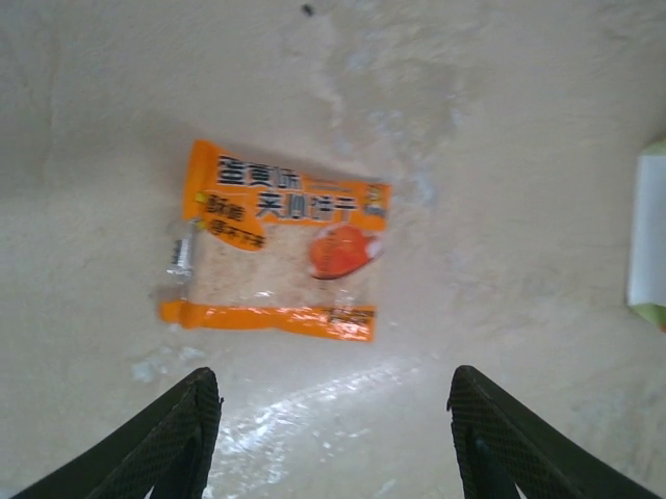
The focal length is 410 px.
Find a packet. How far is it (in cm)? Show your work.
Location: (281, 248)
Endpoints: (187, 232), (379, 272)
Apparent span = sqrt((379 - 187)^2 + (272 - 232)^2) = 196 px
Actual span ≈ 8.9 cm
Depth = focal length * actual span / apparent span = 410 * 8.9 / 196 = 18.6 cm
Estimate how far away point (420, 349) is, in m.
0.23
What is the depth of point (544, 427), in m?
0.07
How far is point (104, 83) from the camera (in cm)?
15.4
